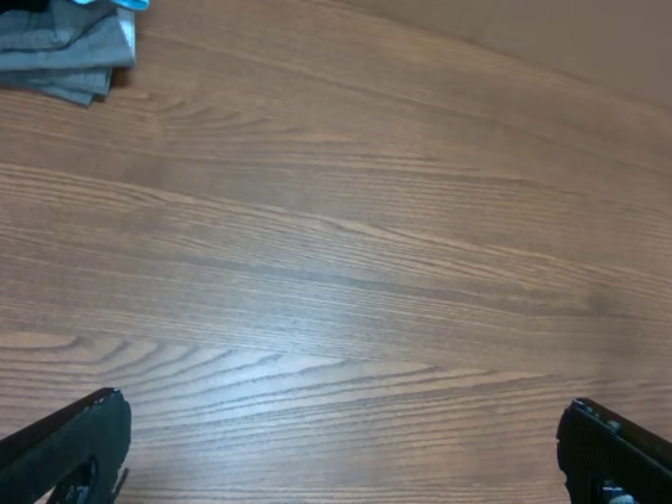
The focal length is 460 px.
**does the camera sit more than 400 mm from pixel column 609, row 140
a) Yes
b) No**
a

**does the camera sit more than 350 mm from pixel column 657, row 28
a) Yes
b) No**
a

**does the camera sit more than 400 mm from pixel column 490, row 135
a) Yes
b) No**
a

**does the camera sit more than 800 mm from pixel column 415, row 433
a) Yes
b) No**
b

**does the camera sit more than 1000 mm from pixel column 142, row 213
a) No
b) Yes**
a

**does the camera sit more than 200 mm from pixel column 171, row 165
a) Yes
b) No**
a

